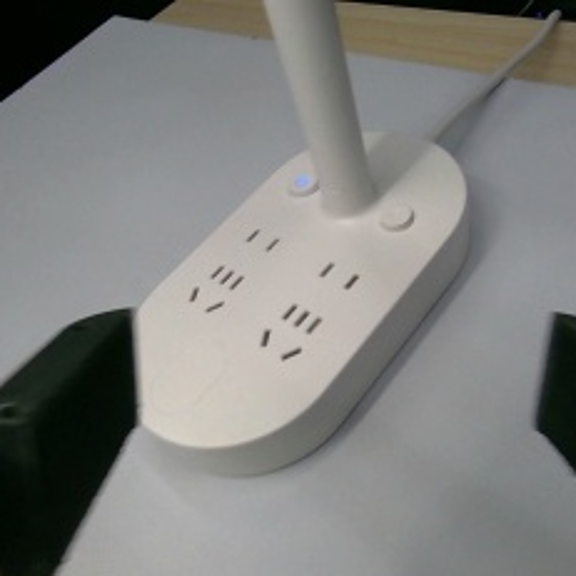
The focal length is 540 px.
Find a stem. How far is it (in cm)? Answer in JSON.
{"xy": [322, 100], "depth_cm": 19.4}
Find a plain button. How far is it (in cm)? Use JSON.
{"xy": [397, 218], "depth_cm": 22.5}
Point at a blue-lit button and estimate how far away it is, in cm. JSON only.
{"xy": [300, 185], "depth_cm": 25.5}
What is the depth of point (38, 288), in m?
0.319
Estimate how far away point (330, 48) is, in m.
0.182
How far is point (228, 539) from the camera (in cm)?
19.8
